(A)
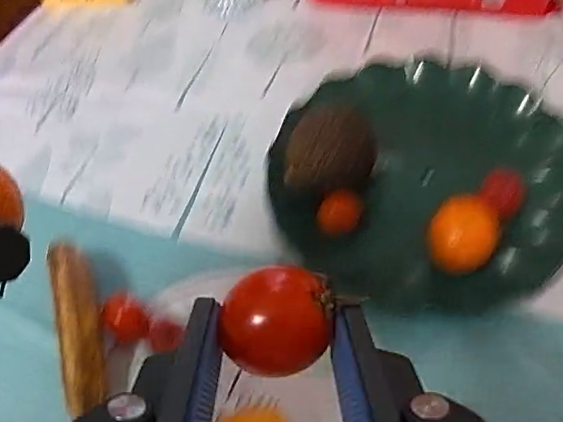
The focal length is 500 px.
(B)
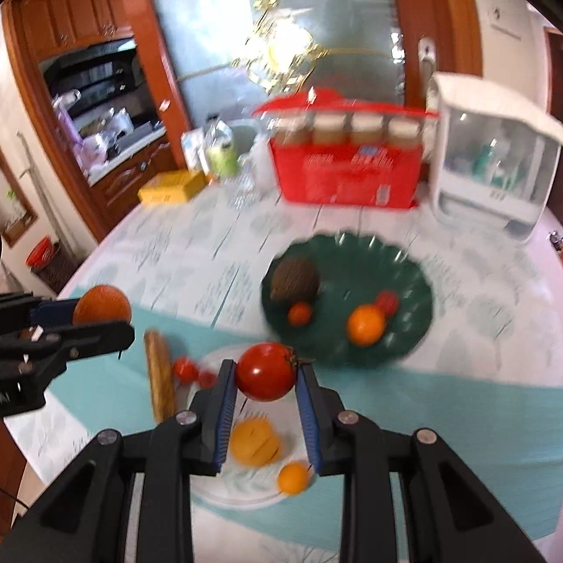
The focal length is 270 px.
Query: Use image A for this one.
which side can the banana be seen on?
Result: left
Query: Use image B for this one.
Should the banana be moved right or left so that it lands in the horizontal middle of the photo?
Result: right
